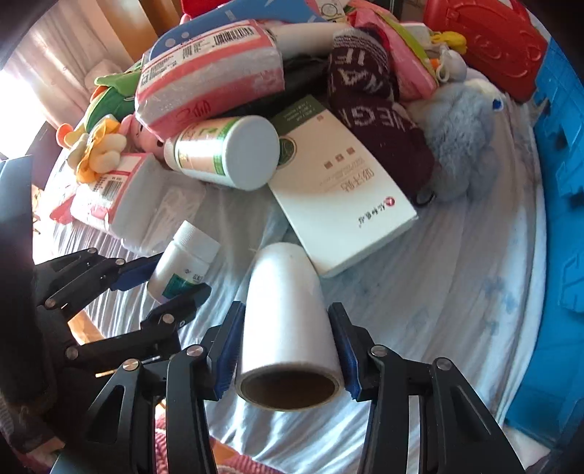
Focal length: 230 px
What is the distance between the camera and the pink tissue pack near (228, 66)?
a) 6 cm b) 11 cm
b)
Exceeds 7 cm in width: the white paper roll near (288, 367)?
a) No b) Yes
a)
Quick check: how far is the white paper roll near (288, 367) from the white box near (343, 206)?
a) 3 cm b) 6 cm c) 10 cm
c)
